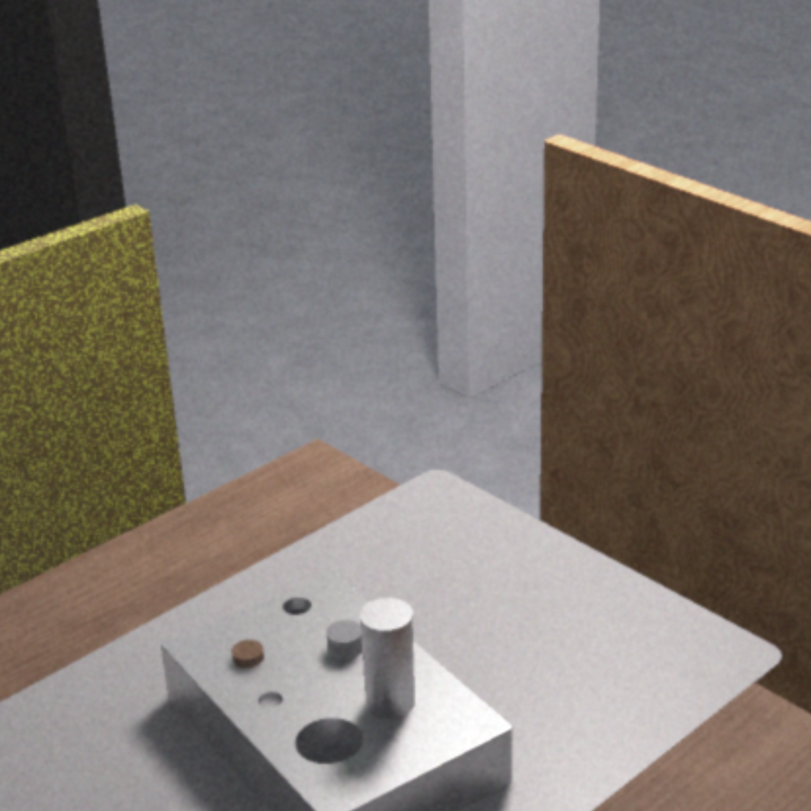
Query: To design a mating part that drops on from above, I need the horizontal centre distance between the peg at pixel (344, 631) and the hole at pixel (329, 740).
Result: around 8.5 centimetres
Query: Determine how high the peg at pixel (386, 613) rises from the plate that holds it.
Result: around 6.8 centimetres
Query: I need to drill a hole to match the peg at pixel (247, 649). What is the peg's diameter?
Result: around 2.0 centimetres
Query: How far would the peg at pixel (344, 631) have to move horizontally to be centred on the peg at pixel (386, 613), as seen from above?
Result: around 6.0 centimetres
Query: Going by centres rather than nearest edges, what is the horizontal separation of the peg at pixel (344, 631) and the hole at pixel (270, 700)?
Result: around 6.4 centimetres
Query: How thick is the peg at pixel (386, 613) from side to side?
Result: around 3.0 centimetres
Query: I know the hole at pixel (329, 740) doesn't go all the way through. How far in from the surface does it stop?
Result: around 2.3 centimetres
